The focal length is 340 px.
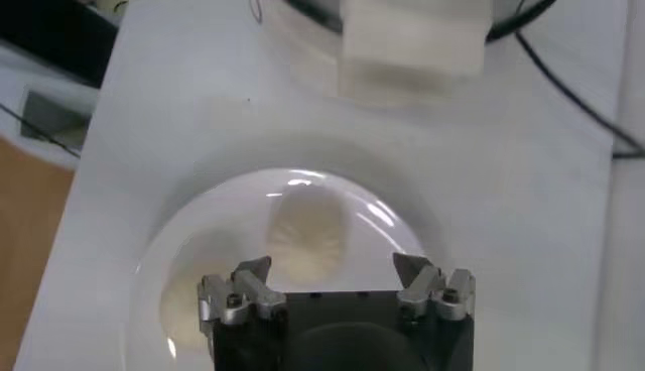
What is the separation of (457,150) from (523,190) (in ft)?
0.29

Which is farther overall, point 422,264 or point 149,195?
point 149,195

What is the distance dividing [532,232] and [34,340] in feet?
1.73

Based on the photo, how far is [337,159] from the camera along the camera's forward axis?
1.207 ft

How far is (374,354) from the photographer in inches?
4.82

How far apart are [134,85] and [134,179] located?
10.4 centimetres

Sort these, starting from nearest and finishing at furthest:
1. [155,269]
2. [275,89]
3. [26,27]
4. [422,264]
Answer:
1. [422,264]
2. [155,269]
3. [275,89]
4. [26,27]

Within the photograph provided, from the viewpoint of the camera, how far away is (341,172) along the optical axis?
36.6 cm

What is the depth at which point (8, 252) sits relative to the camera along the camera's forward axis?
1.04m

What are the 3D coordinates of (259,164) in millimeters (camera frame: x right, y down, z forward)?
(-72, -27, 361)

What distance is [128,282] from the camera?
0.34m

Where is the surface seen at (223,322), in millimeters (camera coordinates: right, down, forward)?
(-46, 59, 147)

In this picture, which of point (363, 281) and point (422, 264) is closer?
point (422, 264)

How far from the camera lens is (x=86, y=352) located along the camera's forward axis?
1.065 ft

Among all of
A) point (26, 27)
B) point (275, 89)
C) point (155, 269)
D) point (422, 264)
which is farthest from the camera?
point (26, 27)

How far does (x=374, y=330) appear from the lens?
0.14 meters

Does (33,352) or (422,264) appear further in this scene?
(33,352)

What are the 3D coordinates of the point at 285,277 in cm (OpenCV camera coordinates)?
(-4.2, 9.1, 34.3)

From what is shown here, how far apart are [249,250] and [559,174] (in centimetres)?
35.9

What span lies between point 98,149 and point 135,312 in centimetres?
17.3

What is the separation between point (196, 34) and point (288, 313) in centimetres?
34.4

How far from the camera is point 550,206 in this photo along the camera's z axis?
1.236 ft

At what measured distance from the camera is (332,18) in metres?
0.26
